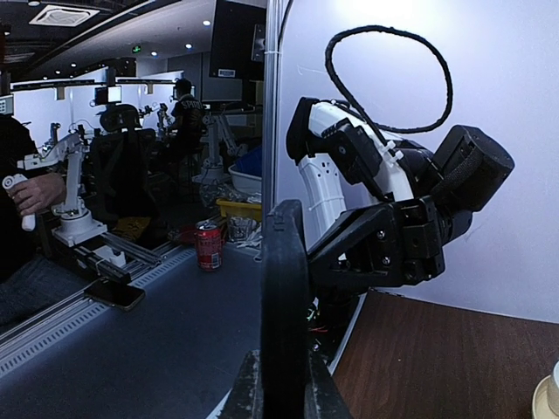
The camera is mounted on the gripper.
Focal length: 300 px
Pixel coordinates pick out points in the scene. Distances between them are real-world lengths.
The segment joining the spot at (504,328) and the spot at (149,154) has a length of 213 cm.
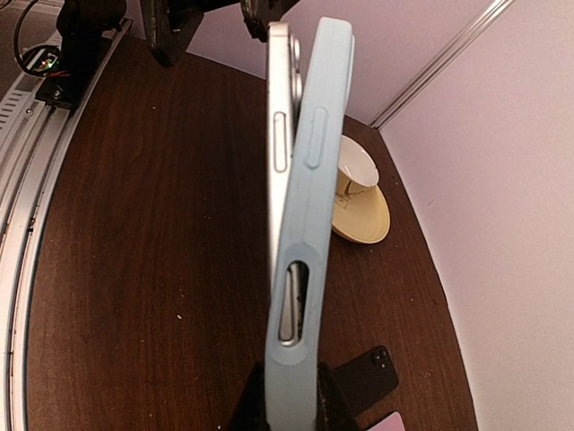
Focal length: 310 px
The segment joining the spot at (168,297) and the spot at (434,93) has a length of 78 cm.
